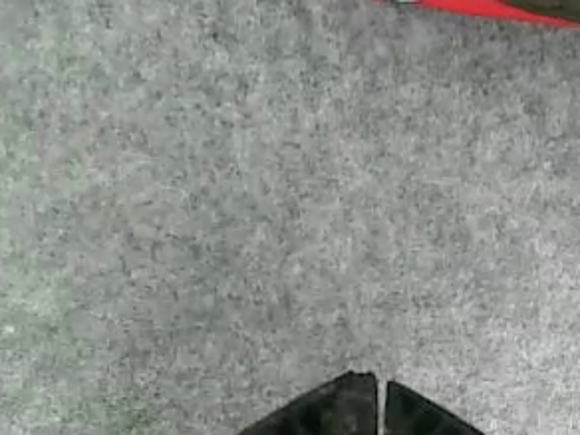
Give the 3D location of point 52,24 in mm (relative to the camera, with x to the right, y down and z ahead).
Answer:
(-52, -43, 214)

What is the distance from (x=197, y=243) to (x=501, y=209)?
7.5 cm

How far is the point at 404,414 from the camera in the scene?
128 millimetres

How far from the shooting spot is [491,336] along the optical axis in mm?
226

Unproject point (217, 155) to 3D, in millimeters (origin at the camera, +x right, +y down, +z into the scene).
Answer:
(-17, -14, 219)

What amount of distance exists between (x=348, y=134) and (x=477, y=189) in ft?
0.11

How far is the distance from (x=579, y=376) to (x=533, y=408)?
15 millimetres

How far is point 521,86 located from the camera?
212 mm

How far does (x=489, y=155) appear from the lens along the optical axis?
0.22 m

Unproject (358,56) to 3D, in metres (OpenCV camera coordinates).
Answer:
(0.016, -0.038, 0.212)

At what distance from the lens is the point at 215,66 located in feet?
0.70

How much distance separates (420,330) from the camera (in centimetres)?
22.7

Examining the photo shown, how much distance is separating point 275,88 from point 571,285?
0.293 ft

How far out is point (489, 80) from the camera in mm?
212

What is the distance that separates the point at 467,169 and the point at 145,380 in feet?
0.32

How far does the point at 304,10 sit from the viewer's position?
0.21m

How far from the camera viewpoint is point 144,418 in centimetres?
23.4

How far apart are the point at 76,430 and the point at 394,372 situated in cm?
8.1
